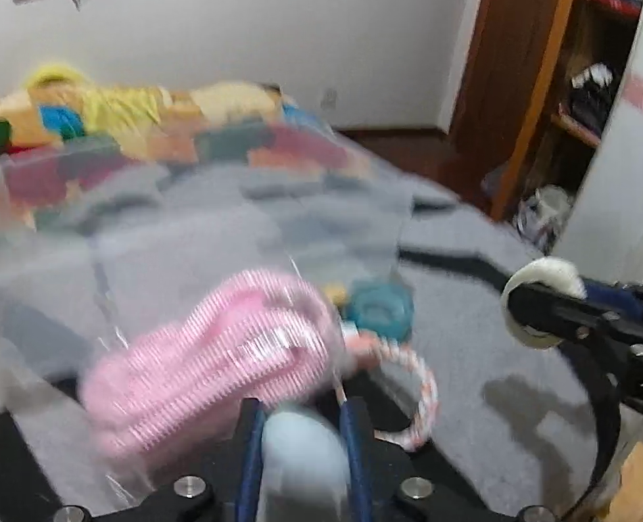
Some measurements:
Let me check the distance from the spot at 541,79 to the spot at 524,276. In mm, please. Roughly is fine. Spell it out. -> one thousand three hundred fifty-two millimetres
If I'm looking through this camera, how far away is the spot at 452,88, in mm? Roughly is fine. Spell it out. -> two thousand three hundred four millimetres
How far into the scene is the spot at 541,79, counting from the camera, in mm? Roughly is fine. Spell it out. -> one thousand one hundred forty-seven millimetres
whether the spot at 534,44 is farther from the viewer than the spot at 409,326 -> yes
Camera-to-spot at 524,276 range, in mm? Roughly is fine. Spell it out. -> one hundred sixty-five millimetres
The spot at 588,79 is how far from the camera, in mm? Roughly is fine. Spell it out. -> one thousand one hundred twenty-seven millimetres
